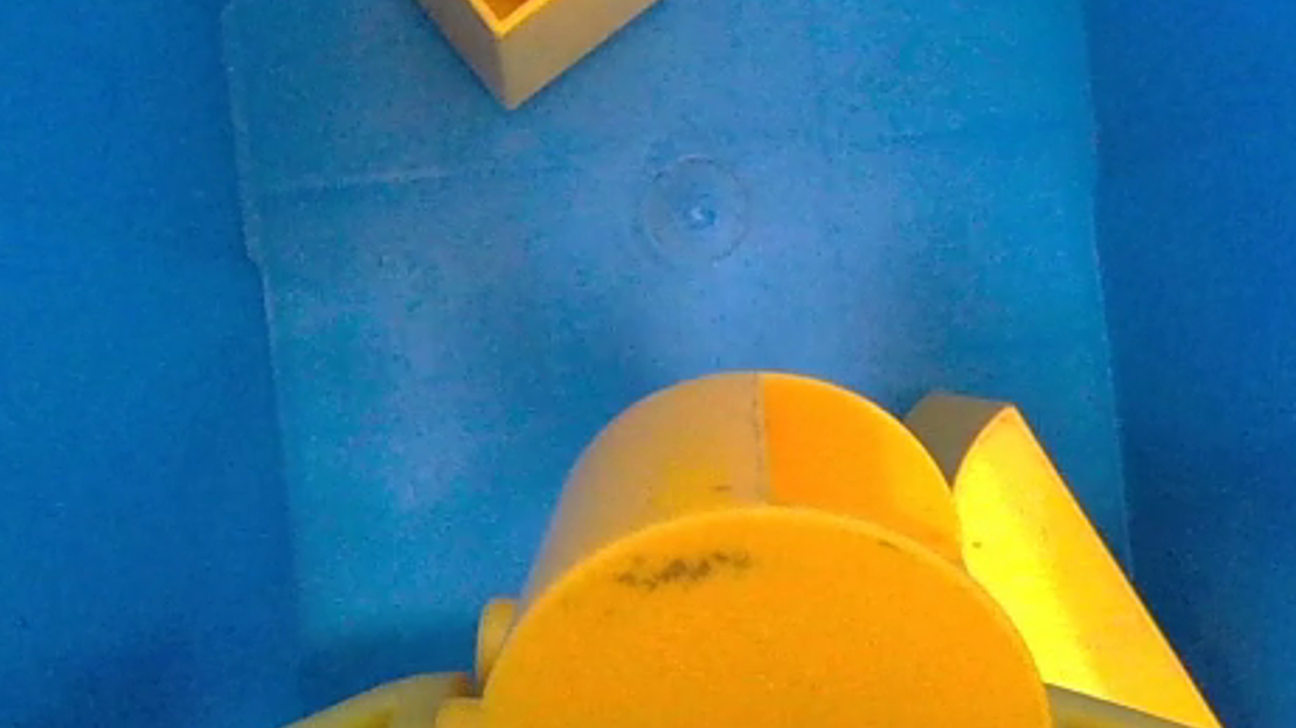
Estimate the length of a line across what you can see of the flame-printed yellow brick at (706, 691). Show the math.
Physical size ≈ 3.6 cm
Edges: (484, 691), (1044, 691)
Size in the image = 1044 − 484 = 560 px
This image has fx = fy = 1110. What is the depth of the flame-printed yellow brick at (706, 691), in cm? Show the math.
Distance = focal length × physical size ÷ size in the image = 1110 × 3.6 ÷ 560 = 7.1 cm
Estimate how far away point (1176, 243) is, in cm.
15.8
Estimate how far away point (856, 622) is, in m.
0.068
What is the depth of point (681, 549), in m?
0.067
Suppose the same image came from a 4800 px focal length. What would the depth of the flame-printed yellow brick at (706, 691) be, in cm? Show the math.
Distance = focal length × physical size ÷ size in the image = 4800 × 3.6 ÷ 560 = 30.9 cm
